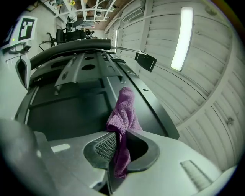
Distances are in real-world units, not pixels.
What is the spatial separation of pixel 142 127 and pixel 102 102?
135 millimetres

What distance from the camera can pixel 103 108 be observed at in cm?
15.0

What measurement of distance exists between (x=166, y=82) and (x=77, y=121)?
5.272 ft

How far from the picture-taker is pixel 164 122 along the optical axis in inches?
7.31

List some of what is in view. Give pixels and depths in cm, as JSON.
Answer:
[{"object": "dark panel", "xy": [77, 111], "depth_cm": 12.2}, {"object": "purple cloth", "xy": [123, 115], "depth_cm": 10.7}]

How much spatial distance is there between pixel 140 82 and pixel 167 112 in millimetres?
1476

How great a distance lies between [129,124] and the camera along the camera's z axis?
0.354 feet

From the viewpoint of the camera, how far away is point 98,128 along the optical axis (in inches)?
4.52

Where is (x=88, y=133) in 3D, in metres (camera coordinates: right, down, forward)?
(-0.072, 0.075, 0.103)

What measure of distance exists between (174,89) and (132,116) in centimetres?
145.1

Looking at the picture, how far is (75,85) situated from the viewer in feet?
0.548

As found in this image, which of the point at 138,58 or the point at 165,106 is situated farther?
the point at 165,106

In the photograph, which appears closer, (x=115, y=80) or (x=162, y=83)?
(x=115, y=80)

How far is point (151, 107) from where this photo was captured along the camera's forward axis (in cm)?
20.7

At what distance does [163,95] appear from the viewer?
4.234 feet

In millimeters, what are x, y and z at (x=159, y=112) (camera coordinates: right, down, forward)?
(152, 60, 207)

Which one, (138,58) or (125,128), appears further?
(138,58)

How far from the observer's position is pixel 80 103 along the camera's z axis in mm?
136
